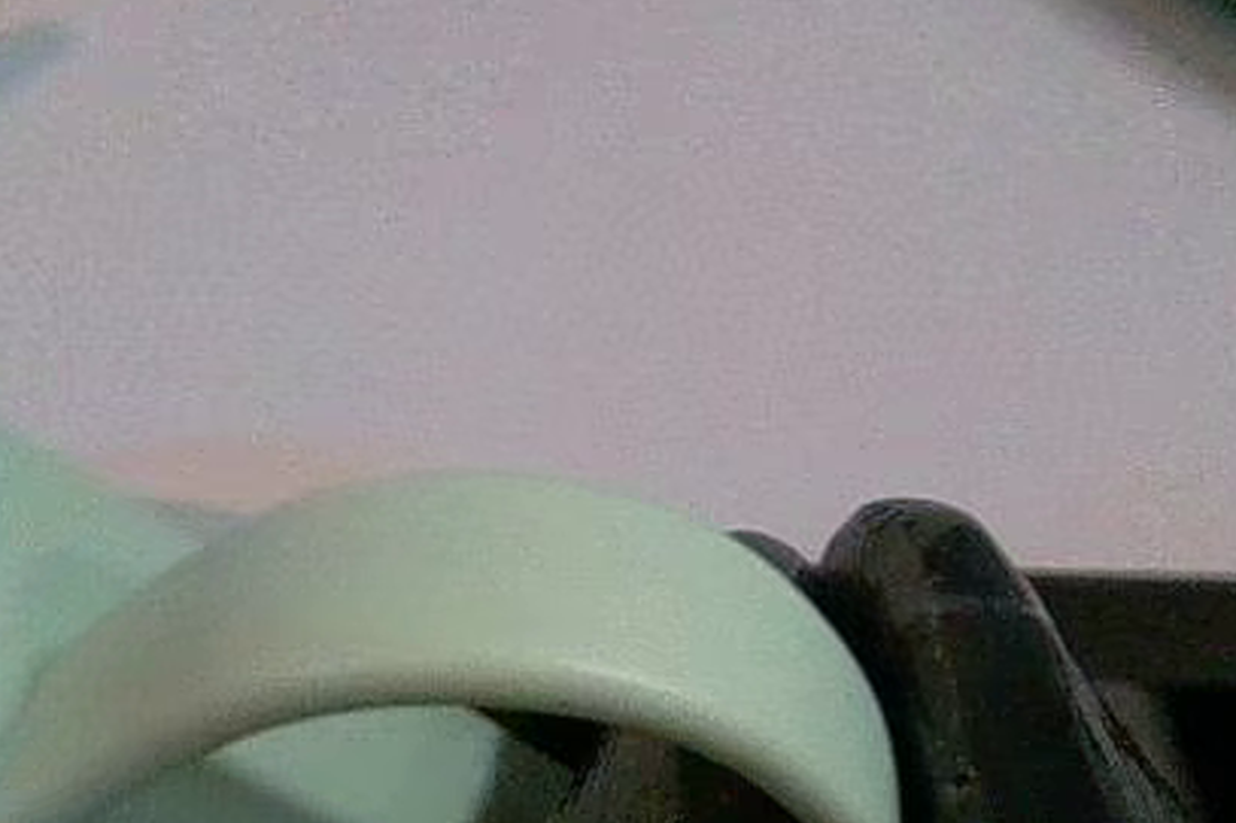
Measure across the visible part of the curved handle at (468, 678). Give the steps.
Actual size: about 4.7 cm
Edges: (52, 663), (872, 694)
Apparent size = sqrt((872 - 52)^2 + (694 - 663)^2) = 821 px
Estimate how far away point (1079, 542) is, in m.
0.105
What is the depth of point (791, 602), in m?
0.068
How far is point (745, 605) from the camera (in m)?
0.065
